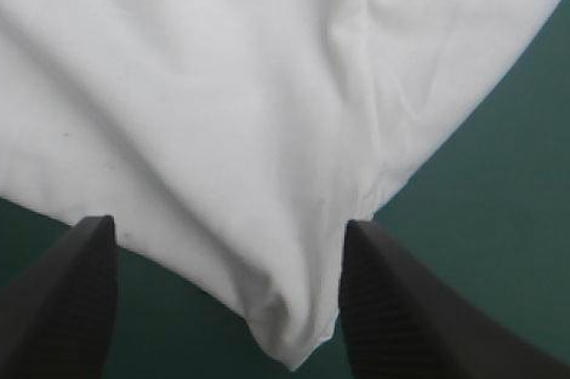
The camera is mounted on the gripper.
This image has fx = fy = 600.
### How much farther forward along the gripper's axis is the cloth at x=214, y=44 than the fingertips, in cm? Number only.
12.6

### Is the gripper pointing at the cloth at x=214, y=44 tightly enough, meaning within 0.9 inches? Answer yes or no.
yes

